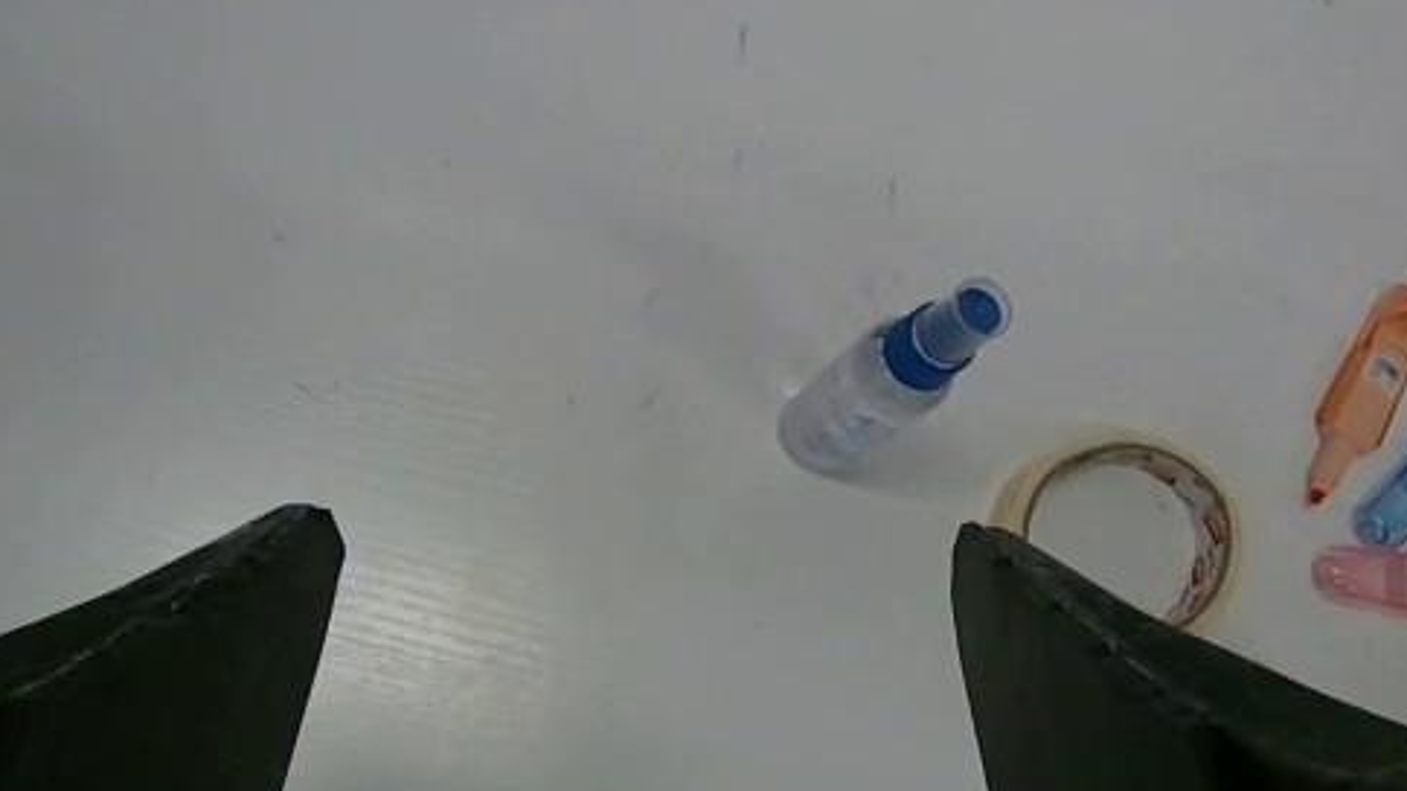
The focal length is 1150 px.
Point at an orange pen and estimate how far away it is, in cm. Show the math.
Location: (1359, 405)
Opposite edges: (1331, 381), (1394, 412)
Size in pixels = sqrt((1394 - 1331)**2 + (412 - 381)**2) = 70 px
Actual size ~ 2.8 cm
Depth = focal length * actual size / size in pixels = 1150 * 2.8 / 70 = 46.0 cm
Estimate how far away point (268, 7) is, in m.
0.42
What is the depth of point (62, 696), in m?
0.09
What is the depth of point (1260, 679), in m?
0.09
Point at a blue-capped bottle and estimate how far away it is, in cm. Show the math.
Location: (893, 376)
Opposite edges: (866, 333), (925, 412)
Size in pixels = sqrt((925 - 866)**2 + (412 - 333)**2) = 99 px
Actual size ~ 3.0 cm
Depth = focal length * actual size / size in pixels = 1150 * 3.0 / 99 = 34.8 cm
